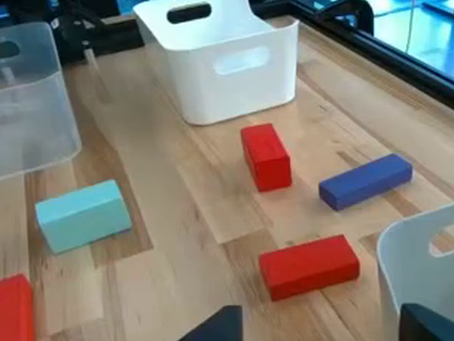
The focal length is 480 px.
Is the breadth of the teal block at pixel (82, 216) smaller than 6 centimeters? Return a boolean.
True
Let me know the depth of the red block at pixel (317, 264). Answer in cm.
Around 31.0 centimeters.
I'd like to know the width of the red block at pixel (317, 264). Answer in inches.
Around 1.2 inches.
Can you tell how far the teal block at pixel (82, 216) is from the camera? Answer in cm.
Around 35.0 centimeters.
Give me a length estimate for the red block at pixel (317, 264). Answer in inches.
Around 2.4 inches.
